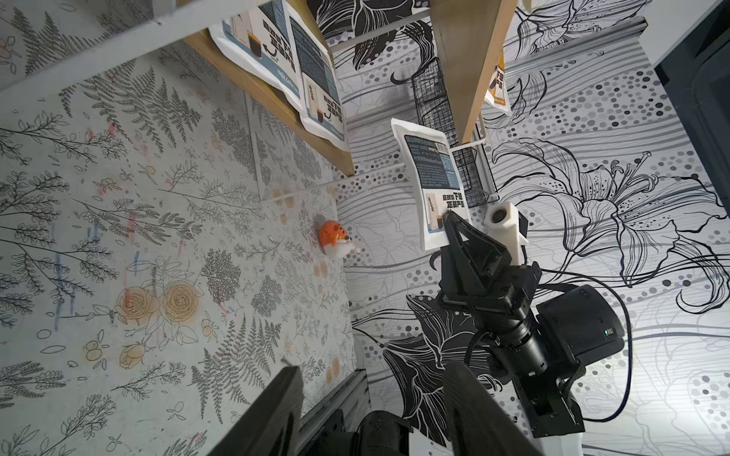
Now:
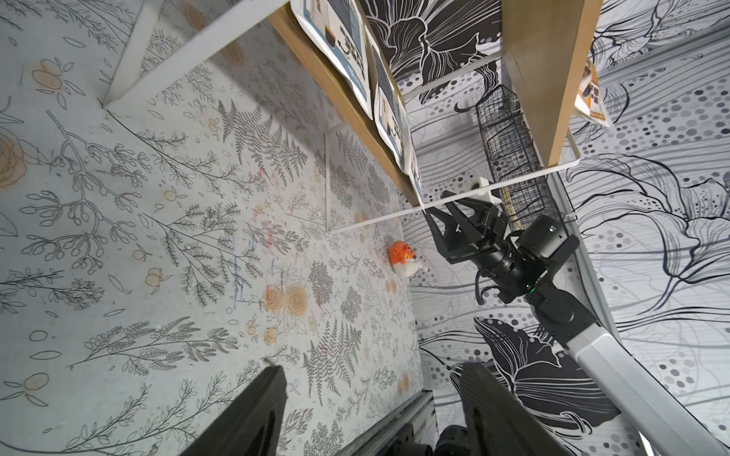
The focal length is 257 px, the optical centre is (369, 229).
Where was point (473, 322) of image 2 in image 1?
[405, 299]
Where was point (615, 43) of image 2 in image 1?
[538, 29]
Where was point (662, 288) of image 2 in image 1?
[561, 261]
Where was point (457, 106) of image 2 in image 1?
[394, 77]
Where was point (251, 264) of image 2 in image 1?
[92, 262]
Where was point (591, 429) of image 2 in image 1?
[501, 387]
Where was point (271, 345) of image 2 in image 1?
[134, 368]
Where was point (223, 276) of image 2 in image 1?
[30, 283]
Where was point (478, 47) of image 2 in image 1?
[414, 10]
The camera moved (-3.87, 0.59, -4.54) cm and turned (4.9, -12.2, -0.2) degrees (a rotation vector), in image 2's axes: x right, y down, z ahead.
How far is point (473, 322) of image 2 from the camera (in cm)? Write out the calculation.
In image 1: (405, 299)
Lens distortion: small
Corrected for the turn = (405, 299) rotated by (-4.9, 12.2, 0.2) degrees = (465, 328)
Shift in x = 465 - 473 = -8 px, too small to triangulate
Depth by eye ≈ 74.9 cm
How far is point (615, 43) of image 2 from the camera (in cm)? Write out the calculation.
In image 1: (538, 29)
Lens distortion: small, but non-square pixels can throw off triangulation
Depth by eye ≈ 68.1 cm
